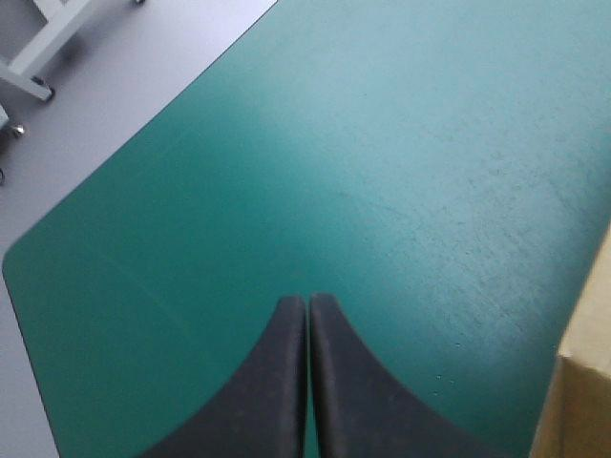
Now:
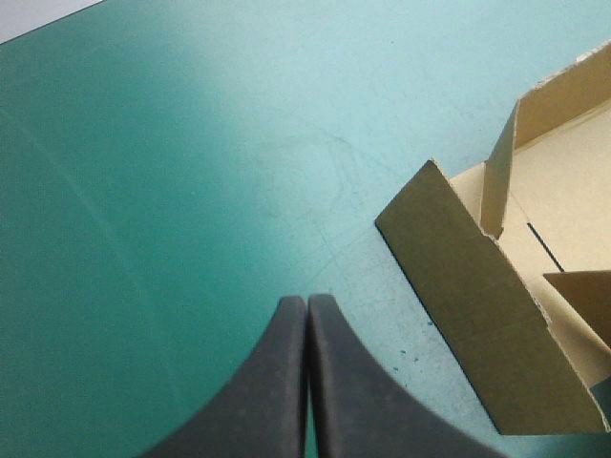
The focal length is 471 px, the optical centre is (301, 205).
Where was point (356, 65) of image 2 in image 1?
[339, 120]
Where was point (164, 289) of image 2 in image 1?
[227, 355]
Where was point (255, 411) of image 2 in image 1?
on the gripper
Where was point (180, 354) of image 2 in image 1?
hidden
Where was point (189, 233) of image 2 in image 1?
[236, 303]
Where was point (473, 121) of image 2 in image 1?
[453, 140]
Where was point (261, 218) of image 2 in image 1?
[289, 277]
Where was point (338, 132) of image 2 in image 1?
[336, 184]
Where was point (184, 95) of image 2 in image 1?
[209, 189]
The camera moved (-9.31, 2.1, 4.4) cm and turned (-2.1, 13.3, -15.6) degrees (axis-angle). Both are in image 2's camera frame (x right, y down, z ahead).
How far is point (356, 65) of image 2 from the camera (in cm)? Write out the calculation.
In image 1: (339, 120)
Lens distortion: small
Without the rotation = (339, 120) rotated by (2.1, -13.3, 15.6) degrees = (254, 101)
Parallax in x = 254 - 356 = -102 px
Pixels from centre = 254 - 301 = -47 px
Depth = (focal length * move right - pixels from centre * move ahead) / parallax = (471 * (-9.31) - (-47) * 4.4) / (-102) = (-4385.01 - (-206.8)) / (-102) = -4178.21 / (-102) = 41.0 cm
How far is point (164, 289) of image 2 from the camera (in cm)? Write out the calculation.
In image 1: (227, 355)
Lens distortion: small
Without the rotation = (227, 355) rotated by (2.1, -13.3, 15.6) degrees = (72, 305)
Parallax in x = 72 - 164 = -92 px
Pixels from centre = 72 - 301 = -229 px
Depth = (focal length * move right - pixels from centre * move ahead) / parallax = (471 * (-9.31) - (-229) * 4.4) / (-92) = (-4385.01 - (-1007.6)) / (-92) = -3377.41 / (-92) = 36.7 cm
